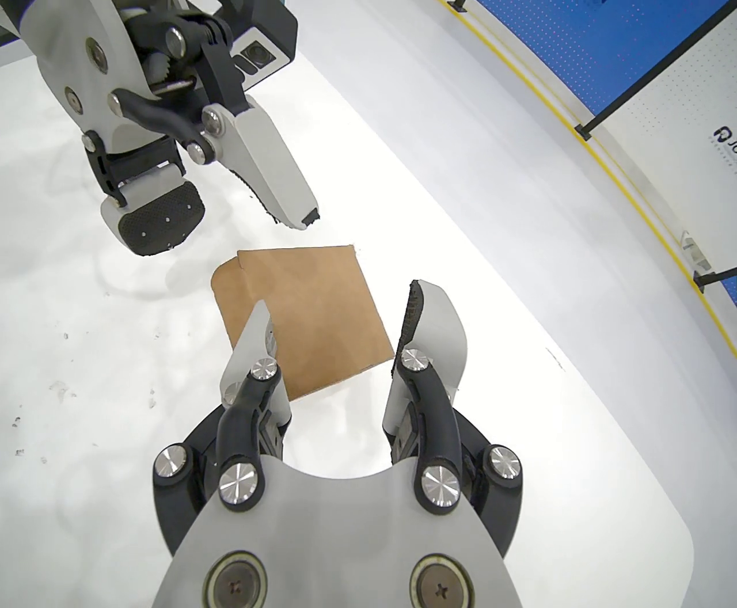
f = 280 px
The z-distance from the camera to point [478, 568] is 0.049 meters.
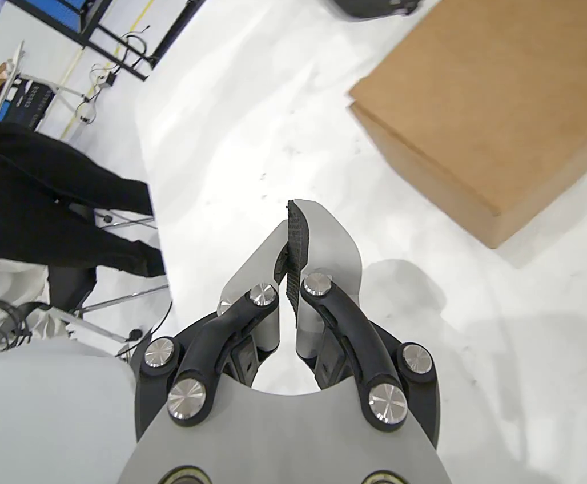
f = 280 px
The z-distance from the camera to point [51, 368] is 0.312 meters.
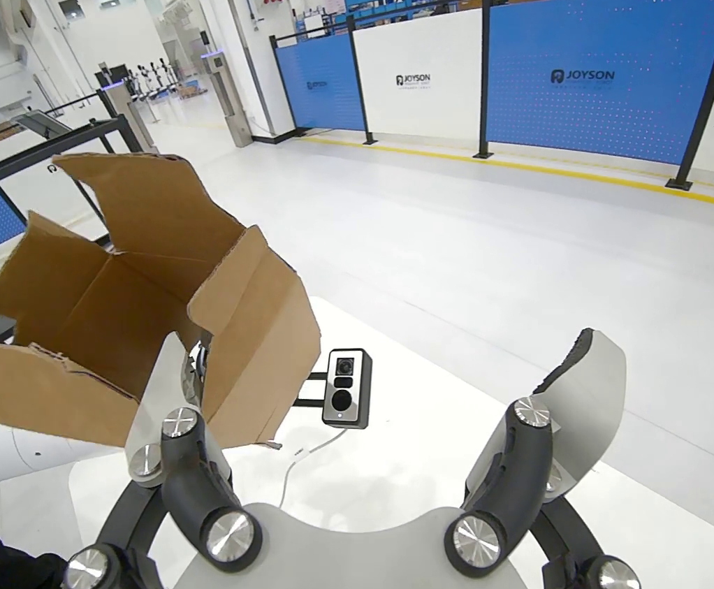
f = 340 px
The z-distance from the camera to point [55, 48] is 3.922 meters.
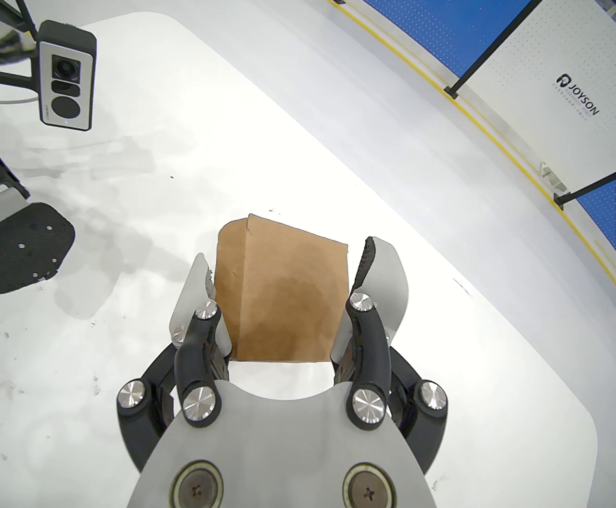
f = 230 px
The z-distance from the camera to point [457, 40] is 1.640 meters.
